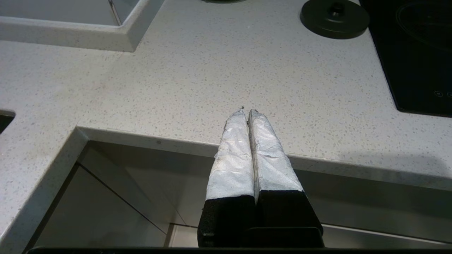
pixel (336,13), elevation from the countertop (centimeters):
1.8
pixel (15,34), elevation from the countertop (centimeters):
1.8
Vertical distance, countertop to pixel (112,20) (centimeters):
5.7
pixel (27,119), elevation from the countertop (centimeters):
0.0
